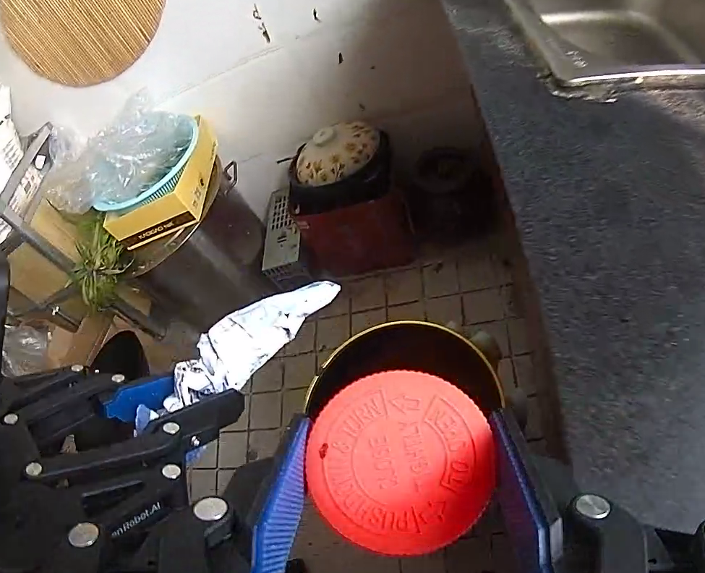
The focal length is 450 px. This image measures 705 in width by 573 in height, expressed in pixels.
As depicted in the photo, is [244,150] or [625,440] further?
[244,150]

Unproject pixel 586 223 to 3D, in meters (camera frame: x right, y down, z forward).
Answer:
(0.133, -0.038, 0.228)

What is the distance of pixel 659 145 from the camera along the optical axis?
236mm

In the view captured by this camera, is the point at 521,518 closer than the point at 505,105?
Yes

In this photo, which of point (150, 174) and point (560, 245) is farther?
point (150, 174)

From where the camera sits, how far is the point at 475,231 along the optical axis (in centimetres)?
113.1

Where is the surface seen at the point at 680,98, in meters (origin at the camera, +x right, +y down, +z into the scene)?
(0.245, -0.151, 0.249)

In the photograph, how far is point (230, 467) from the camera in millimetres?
1079

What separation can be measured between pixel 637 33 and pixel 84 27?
115.8 cm

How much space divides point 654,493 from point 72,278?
125.6 cm

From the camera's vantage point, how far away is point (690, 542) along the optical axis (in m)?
0.055

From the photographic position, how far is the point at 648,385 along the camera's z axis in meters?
0.172

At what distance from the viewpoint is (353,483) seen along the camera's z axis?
0.335ft

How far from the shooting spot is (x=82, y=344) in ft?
3.855

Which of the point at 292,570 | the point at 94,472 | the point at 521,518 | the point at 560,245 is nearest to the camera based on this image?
the point at 521,518

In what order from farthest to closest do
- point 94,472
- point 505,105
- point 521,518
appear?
1. point 505,105
2. point 94,472
3. point 521,518

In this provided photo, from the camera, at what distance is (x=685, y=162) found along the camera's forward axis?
0.728 feet

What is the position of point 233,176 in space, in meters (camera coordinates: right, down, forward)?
(-0.326, -0.300, 1.157)

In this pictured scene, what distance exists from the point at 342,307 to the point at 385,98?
567mm

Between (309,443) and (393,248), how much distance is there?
105.0cm

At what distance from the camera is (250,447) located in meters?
1.088

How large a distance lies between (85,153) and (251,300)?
24.06 inches

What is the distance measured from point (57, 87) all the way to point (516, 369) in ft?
4.602
